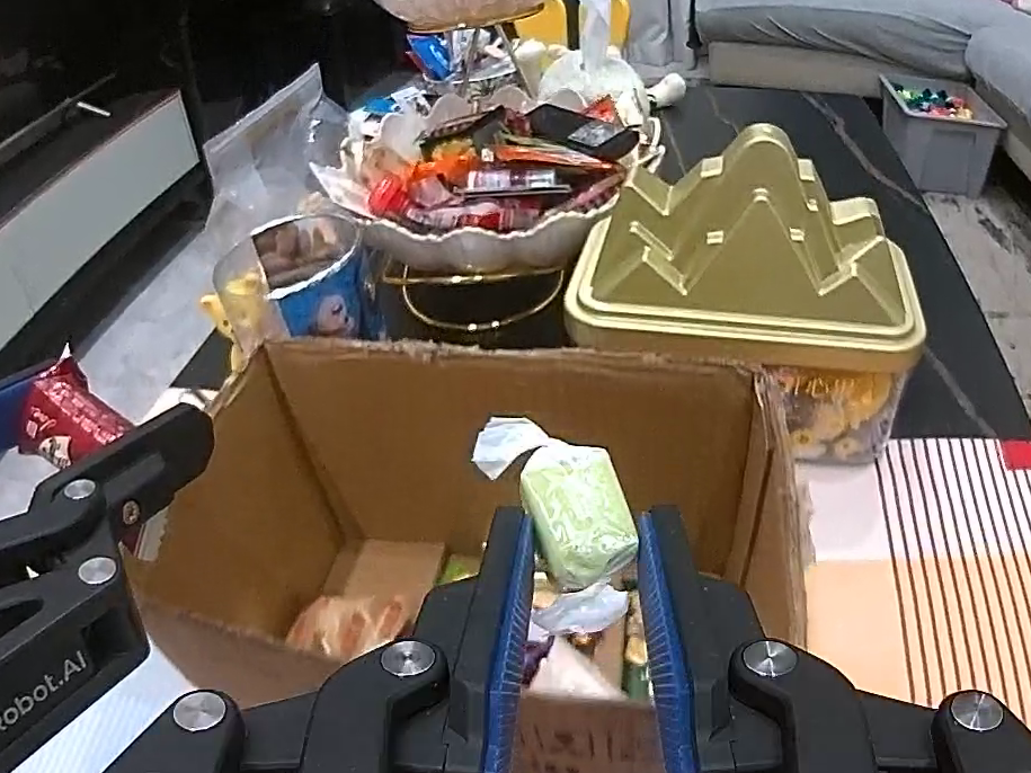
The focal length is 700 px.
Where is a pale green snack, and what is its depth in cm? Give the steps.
Pixel: (571, 490)
Edges: (550, 440), (603, 578)
Size in the image = √((603 − 550)² + (578 − 440)²) = 148 px
Actual size ≈ 2.7 cm
Depth = focal length × actual size / size in the image = 700 × 2.7 / 148 = 12.8 cm
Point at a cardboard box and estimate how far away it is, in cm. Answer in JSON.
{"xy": [339, 476], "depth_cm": 34.3}
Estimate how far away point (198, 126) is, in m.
1.509
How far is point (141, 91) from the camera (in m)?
1.466
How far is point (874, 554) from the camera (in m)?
0.357
